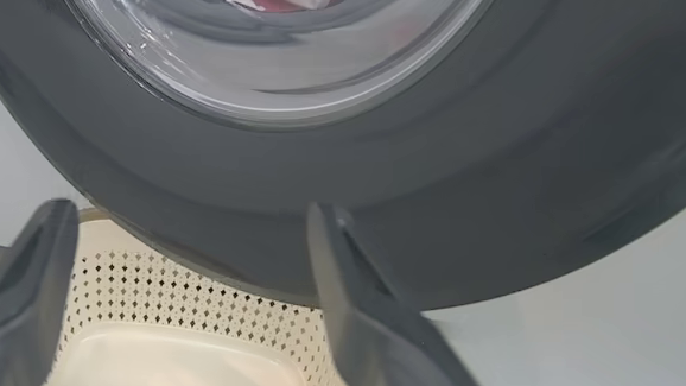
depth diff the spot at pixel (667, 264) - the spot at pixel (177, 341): 34.3 centimeters.
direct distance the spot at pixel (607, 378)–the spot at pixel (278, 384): 36.8 centimeters.
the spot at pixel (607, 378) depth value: 71.0 centimeters.
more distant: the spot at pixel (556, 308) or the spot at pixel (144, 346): The spot at pixel (556, 308).
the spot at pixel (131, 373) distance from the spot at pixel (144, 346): 3.1 centimeters.
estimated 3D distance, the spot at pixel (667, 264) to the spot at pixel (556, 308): 23.3 centimeters.
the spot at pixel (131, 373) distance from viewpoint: 52.5 centimeters.
